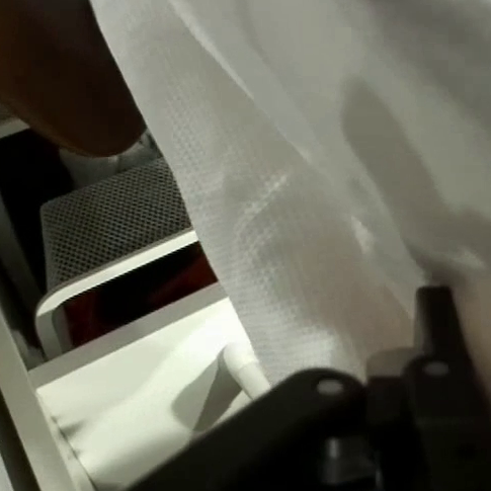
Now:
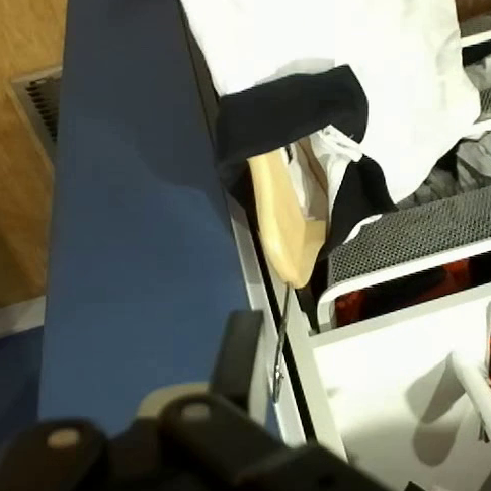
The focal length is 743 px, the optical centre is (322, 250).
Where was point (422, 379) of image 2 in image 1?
[190, 387]
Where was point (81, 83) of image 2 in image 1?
out of view
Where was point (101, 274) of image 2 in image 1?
out of view
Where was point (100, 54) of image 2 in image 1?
out of view
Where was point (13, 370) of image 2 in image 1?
out of view
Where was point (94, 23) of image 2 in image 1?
out of view
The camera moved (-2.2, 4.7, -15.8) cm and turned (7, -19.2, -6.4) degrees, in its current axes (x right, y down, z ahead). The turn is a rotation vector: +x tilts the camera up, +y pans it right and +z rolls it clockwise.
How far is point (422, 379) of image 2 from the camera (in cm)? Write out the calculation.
In image 1: (190, 387)
Lens distortion: small
Corrected for the turn = (190, 387) rotated by (-7, 19.2, 6.4) degrees = (421, 481)
Parallax in y = 481 - 379 = 102 px
Pixels from centre = 481 - 250 = 231 px
Depth = (focal length * move down - pixels from centre * move ahead) / parallax = (743 * 4.7 - 231 * (-15.8)) / 102 = (3492.1 - (-3649.8)) / 102 = 7141.9 / 102 = 70.0 cm
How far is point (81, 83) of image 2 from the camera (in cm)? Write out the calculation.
In image 1: out of view, so can't triangulate
Depth by eye ~ 70.0 cm
